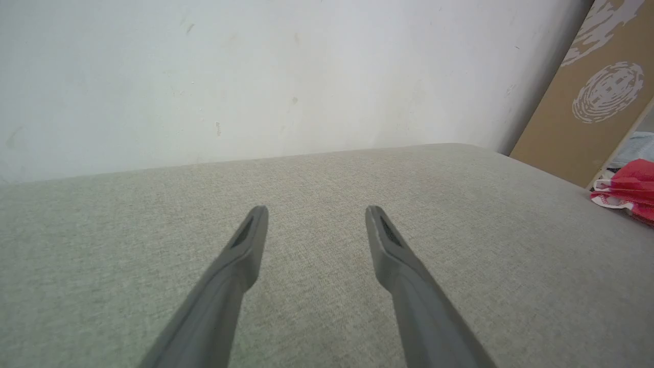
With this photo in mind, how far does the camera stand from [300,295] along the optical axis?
0.454ft

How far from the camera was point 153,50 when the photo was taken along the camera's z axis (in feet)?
0.904

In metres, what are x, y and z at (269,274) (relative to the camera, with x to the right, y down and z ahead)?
(-0.032, 0.057, 0.146)

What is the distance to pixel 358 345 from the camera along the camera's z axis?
0.391ft

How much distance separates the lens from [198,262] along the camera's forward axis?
0.476ft

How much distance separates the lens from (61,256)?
132 mm

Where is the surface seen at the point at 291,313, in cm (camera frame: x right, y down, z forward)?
(-1.7, 7.0, 12.8)

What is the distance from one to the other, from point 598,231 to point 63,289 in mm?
431

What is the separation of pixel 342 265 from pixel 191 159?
0.959 ft

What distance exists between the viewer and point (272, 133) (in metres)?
0.406

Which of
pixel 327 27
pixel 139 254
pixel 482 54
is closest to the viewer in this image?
pixel 139 254

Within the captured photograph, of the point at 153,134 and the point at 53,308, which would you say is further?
the point at 153,134

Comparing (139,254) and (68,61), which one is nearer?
(139,254)

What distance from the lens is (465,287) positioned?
6.41 inches

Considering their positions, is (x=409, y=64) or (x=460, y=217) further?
(x=409, y=64)

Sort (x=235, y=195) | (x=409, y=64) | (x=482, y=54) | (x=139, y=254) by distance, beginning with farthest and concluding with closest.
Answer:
(x=482, y=54), (x=409, y=64), (x=235, y=195), (x=139, y=254)

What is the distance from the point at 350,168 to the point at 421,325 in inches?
9.87

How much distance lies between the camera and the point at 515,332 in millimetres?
136

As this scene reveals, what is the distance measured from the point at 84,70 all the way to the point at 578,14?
124.0 cm

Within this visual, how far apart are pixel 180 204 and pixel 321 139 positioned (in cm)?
30.7

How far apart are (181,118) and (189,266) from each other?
249 mm

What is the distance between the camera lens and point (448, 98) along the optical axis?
1.980 feet

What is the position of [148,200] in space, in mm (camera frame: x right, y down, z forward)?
(-135, 18, 190)
